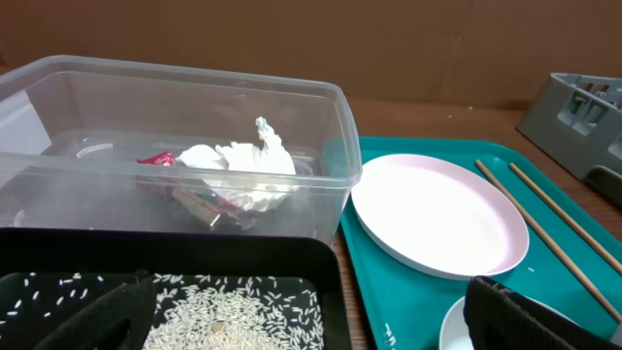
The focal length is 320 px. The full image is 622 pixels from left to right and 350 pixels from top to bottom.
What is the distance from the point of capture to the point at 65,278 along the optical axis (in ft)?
0.820

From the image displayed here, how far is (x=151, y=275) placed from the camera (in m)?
0.261

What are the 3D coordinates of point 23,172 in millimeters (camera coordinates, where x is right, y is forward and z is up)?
(-187, 209, 2)

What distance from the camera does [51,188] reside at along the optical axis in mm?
226

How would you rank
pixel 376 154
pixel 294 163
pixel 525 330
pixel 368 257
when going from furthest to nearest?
pixel 376 154 > pixel 294 163 > pixel 368 257 > pixel 525 330

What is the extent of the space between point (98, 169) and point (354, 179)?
17.1 centimetres

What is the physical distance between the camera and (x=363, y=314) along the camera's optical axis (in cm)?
26.0

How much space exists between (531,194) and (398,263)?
9.61 inches

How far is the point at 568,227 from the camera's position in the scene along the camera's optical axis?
37.4cm

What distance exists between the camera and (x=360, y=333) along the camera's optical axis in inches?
9.75

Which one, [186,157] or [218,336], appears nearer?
[218,336]

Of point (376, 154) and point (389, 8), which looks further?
point (389, 8)

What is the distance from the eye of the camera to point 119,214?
24.5cm

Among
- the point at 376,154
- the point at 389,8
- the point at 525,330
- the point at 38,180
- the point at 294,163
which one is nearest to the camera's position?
the point at 525,330

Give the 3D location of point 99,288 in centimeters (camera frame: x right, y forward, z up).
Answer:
(-16.3, 24.7, -8.7)

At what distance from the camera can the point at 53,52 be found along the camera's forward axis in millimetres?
546

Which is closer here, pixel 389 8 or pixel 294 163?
pixel 294 163

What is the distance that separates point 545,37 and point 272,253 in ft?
2.067

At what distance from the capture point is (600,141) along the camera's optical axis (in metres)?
0.446

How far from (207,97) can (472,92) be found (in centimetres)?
51.4

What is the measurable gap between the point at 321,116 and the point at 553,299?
290mm

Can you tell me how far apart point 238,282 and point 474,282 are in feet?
0.698

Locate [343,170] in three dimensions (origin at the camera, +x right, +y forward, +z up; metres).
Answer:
(0.026, 0.265, 0.004)
